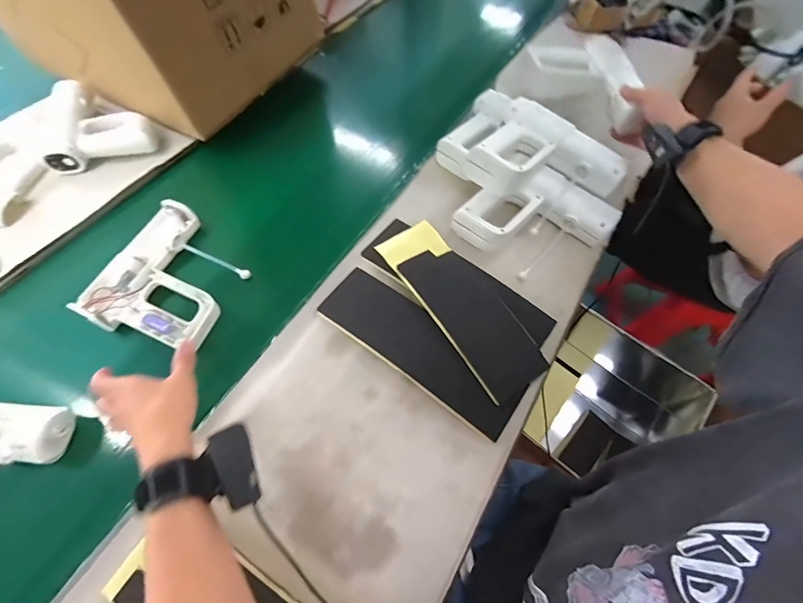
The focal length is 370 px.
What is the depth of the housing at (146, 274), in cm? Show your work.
Edge pixels: (195, 213), (93, 324)
True size: about 22.5 cm
Size in pixels = sqrt((195 - 93)^2 + (324 - 213)^2) = 151 px
Distance from the camera = focal length * true size / size in pixels = 370 * 22.5 / 151 = 55.1 cm
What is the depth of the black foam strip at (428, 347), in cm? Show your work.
Edge pixels: (338, 286), (511, 415)
True size: about 29.7 cm
Size in pixels = sqrt((511 - 338)^2 + (415 - 286)^2) = 216 px
Distance from the camera = focal length * true size / size in pixels = 370 * 29.7 / 216 = 50.9 cm
